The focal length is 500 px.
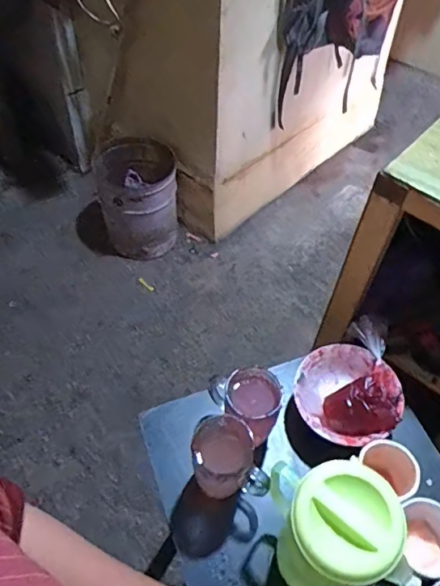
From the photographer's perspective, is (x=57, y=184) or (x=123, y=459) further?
(x=57, y=184)

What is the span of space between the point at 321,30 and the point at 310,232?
2.555 ft

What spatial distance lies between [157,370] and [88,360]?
0.803 feet

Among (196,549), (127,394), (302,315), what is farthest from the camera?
(302,315)

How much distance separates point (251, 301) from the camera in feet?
6.11

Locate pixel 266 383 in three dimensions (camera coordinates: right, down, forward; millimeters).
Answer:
(64, 124, 682)

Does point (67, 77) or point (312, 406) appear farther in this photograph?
point (67, 77)

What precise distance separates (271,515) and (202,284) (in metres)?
1.30

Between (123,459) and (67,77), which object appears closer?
(123,459)

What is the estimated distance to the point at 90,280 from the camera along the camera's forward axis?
194.6 centimetres

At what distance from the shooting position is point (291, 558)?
626mm

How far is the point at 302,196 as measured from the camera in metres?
2.23

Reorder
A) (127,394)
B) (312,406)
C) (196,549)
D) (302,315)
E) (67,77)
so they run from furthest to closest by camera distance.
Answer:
(67,77) > (302,315) > (127,394) > (312,406) > (196,549)

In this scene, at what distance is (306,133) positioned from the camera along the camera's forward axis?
83.61 inches

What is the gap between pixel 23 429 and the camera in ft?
5.18

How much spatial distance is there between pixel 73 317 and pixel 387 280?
134.0 centimetres

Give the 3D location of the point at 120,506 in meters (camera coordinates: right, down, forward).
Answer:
(-0.275, 0.594, 1.403)

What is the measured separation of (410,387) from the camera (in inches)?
37.43

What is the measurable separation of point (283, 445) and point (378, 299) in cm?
29.8

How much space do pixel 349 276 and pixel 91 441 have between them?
3.496 ft

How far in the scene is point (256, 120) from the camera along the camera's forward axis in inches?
70.00

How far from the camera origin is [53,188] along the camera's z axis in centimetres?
225.0

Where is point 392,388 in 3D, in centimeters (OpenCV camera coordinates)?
(25.5, 14.1, 73.2)
